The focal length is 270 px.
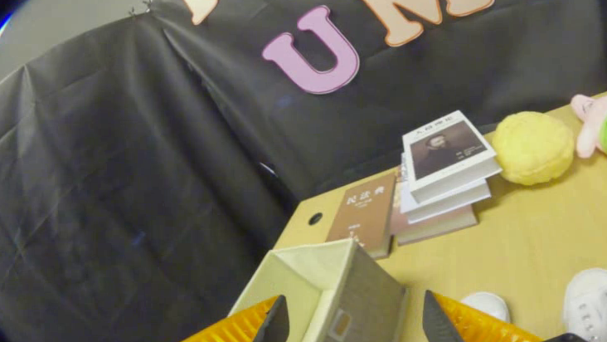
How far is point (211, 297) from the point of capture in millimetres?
812

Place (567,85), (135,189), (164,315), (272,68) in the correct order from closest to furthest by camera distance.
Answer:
(567,85) < (164,315) < (135,189) < (272,68)

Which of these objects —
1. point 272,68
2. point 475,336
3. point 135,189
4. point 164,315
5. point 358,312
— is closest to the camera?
point 475,336

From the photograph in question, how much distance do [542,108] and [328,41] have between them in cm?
70.2

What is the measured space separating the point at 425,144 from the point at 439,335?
21.30 inches

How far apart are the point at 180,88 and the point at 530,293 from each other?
126.5cm

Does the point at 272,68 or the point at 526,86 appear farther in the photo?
the point at 272,68

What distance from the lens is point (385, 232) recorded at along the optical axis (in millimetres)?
506

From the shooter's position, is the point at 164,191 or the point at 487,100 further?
the point at 164,191

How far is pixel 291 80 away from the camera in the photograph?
36.51 inches

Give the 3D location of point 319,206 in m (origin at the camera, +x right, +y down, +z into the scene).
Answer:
(0.052, 0.135, 0.906)

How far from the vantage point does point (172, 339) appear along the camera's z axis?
2.129 ft

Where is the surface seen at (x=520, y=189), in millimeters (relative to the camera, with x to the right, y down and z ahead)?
(400, 31, 390)

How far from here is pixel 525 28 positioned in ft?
1.473

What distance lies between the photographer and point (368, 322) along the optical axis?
0.907 ft

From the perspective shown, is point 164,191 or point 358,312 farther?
point 164,191

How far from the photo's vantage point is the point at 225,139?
3.443 feet

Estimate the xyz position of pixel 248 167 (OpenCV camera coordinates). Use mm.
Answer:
(-222, -20, 1076)

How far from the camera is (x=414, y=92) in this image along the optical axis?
0.755m

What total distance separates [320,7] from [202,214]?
0.882 m

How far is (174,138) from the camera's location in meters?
0.959

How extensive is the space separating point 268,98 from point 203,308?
0.892 metres

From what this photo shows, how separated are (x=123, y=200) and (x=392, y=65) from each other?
0.981 meters
